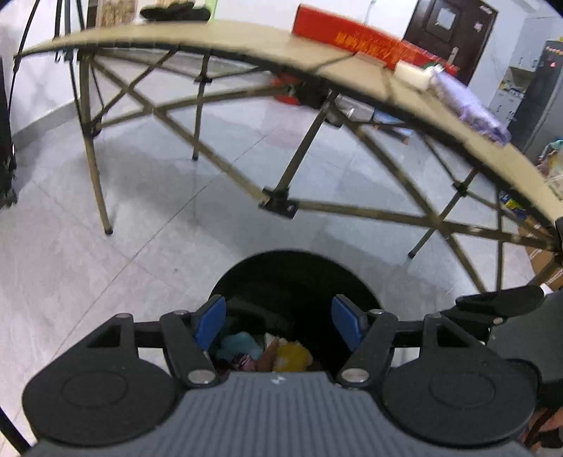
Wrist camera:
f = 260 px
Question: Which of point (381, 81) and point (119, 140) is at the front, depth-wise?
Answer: point (381, 81)

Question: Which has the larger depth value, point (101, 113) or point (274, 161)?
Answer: point (274, 161)

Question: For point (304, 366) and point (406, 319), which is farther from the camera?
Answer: point (406, 319)

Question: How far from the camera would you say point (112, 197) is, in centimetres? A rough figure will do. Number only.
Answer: 68

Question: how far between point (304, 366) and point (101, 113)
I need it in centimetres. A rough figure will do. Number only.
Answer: 60

